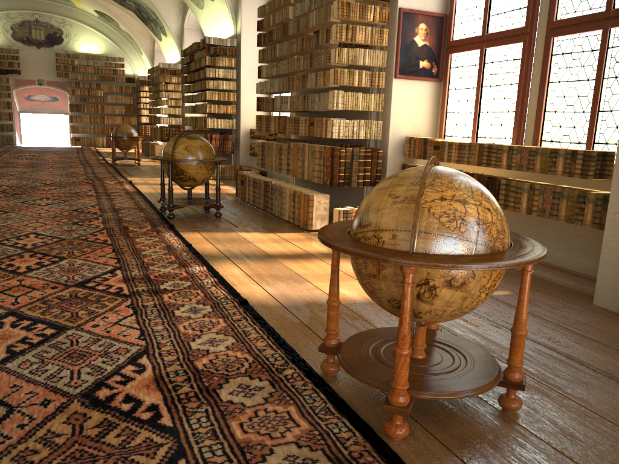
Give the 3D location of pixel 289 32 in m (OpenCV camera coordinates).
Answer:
(-0.34, -3.61, 9.19)

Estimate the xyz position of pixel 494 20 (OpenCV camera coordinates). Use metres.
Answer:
(2.54, -3.05, 7.34)

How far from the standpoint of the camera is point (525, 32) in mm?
6800

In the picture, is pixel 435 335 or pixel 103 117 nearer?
pixel 435 335

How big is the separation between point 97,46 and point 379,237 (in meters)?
30.9

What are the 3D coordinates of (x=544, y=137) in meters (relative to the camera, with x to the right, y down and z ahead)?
(2.93, -1.31, 6.68)

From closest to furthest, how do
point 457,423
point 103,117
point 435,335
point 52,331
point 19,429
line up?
point 19,429
point 457,423
point 435,335
point 52,331
point 103,117

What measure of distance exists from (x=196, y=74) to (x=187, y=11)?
6.63 meters

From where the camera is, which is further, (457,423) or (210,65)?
(210,65)

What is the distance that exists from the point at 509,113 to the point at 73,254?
5814mm

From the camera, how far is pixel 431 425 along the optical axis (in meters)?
2.94

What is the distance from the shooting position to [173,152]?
8638 mm

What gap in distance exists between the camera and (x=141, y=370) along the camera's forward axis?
11.2 feet

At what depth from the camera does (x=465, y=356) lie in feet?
10.8

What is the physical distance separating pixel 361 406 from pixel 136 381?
1371 mm

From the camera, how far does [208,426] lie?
2.81 metres

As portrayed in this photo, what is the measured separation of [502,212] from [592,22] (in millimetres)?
4364

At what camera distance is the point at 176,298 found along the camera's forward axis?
481 centimetres

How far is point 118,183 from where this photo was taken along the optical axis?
1310cm

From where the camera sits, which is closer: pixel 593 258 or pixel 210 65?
pixel 593 258

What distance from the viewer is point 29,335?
153 inches

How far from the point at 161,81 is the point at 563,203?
19.0 meters

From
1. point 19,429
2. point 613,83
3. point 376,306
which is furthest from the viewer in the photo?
point 613,83
